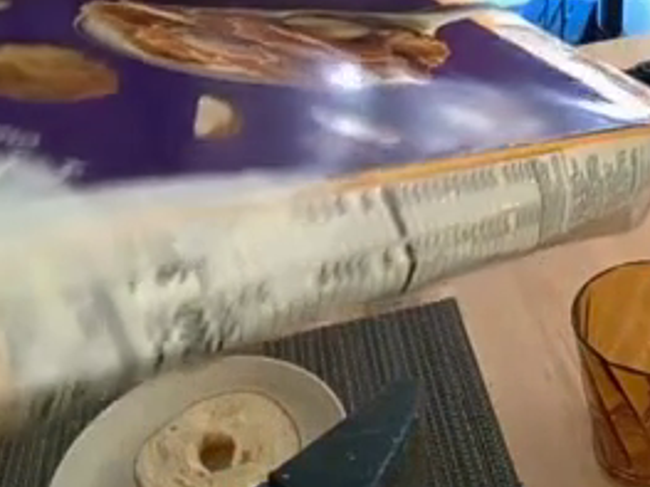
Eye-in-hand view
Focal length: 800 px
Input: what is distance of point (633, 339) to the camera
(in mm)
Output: About 456 mm.
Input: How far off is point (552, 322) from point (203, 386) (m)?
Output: The distance is about 0.253 m.
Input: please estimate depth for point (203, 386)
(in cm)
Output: It's roughly 57.5 cm from the lens.
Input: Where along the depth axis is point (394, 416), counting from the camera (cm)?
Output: I'd estimate 9.1 cm.
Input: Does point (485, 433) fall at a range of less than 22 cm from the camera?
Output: No.
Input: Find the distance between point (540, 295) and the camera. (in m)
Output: 0.604 m or so.
